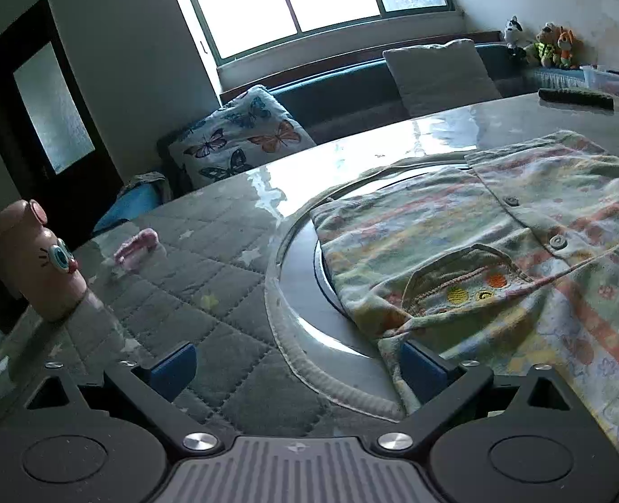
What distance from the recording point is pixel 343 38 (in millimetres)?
2128

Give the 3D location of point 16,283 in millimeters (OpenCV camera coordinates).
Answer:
(-357, 34, 290)

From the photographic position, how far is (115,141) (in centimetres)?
172.7

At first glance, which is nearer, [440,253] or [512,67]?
[440,253]

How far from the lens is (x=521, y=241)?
199mm

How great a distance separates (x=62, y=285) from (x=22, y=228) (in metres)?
0.09

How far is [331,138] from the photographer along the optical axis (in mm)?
1733

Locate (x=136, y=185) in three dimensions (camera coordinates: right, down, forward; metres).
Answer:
(-0.854, -0.334, 1.484)

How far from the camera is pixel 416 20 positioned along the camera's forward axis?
2.09 meters

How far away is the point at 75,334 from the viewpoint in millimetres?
282

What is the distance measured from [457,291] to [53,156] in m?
2.79

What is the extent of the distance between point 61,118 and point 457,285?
2724 mm

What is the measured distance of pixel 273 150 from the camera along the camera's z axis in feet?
4.89

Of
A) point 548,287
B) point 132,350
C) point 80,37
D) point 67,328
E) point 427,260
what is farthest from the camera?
point 80,37

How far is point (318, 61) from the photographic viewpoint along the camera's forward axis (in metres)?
1.94

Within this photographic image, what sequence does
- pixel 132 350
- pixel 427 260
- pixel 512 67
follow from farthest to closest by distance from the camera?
pixel 512 67, pixel 132 350, pixel 427 260

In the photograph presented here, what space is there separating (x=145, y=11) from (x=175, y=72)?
1.524 feet

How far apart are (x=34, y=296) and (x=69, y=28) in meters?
2.08

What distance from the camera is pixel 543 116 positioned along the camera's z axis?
0.40m

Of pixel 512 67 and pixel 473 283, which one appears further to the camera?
pixel 512 67

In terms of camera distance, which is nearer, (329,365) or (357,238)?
(329,365)

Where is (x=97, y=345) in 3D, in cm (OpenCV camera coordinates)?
(-19.4, 8.4, 25.2)

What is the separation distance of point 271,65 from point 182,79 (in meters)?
0.78
